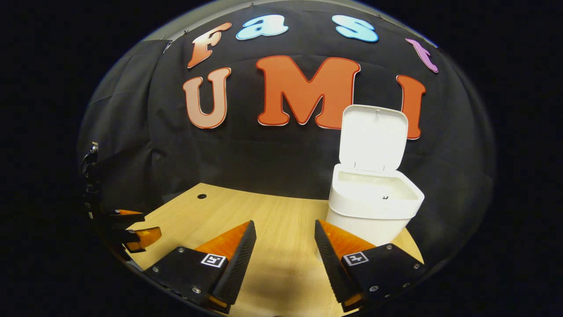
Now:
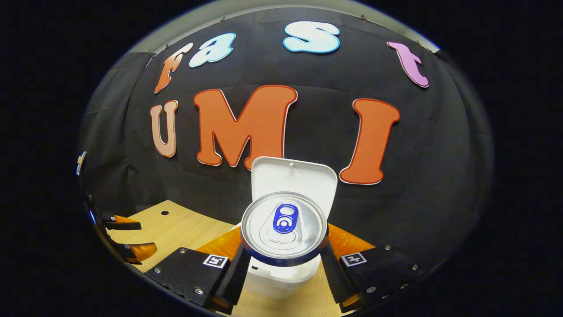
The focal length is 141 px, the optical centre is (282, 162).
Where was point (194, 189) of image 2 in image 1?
[244, 159]
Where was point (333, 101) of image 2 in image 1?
[384, 74]
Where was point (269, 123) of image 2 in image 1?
[337, 87]
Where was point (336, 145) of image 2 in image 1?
hidden
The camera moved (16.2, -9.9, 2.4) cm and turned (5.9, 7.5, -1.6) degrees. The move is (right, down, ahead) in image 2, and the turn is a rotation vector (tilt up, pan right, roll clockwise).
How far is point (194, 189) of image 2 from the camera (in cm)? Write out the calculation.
In image 1: (244, 159)
Lens distortion: too large to triangulate
Depth ≈ 53.9 cm
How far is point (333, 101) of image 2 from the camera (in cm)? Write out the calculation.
In image 1: (384, 74)
Lens distortion: too large to triangulate
Depth ≈ 32.4 cm
